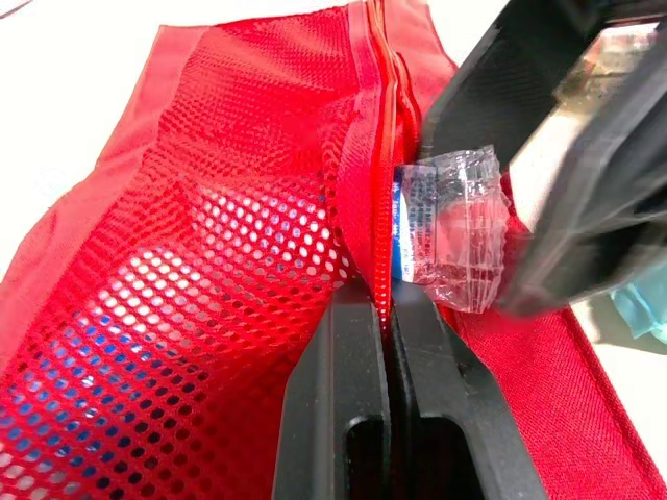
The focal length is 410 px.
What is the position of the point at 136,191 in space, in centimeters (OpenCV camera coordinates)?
(-6.4, -1.9, 13.2)

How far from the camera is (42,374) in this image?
3.59 inches

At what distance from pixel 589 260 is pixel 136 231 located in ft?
0.372

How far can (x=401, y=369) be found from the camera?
6.4 cm

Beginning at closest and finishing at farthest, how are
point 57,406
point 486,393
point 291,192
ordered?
point 486,393, point 57,406, point 291,192

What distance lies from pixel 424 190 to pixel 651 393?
0.101 meters

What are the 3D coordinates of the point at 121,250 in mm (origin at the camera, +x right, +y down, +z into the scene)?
(-60, 0, 114)

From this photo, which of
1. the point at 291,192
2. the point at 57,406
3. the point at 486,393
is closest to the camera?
the point at 486,393

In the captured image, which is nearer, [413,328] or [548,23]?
[413,328]

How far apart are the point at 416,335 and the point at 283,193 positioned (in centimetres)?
6.8

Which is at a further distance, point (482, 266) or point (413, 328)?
point (482, 266)

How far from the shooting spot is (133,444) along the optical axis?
81 millimetres

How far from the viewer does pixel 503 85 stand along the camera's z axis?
106 mm

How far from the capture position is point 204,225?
119 mm

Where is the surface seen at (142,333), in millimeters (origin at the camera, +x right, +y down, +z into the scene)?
(-46, 20, 97)

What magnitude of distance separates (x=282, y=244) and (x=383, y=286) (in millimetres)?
40

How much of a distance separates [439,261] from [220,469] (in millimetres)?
63

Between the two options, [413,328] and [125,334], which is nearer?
[413,328]

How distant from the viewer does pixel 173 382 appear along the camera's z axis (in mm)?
89

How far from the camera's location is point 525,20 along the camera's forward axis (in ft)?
0.342

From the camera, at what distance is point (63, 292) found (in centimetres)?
10.6

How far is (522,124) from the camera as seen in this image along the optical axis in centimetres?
11.2

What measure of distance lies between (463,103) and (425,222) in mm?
39
